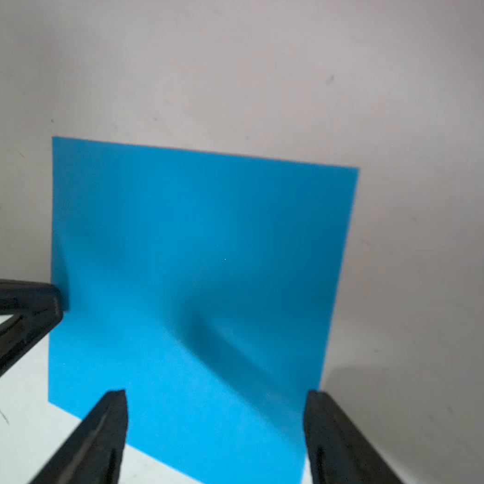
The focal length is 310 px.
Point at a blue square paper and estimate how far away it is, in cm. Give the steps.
Location: (199, 243)
Opposite edges: (173, 467), (206, 153)
Span in pixels = sqrt((206 - 173)^2 + (467 - 153)^2) = 316 px
True span ≈ 11.7 cm
Distance = focal length * true span / span in pixels = 310 * 11.7 / 316 = 11.5 cm
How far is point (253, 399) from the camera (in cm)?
11.1
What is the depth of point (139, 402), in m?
0.131
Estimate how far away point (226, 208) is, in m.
0.106
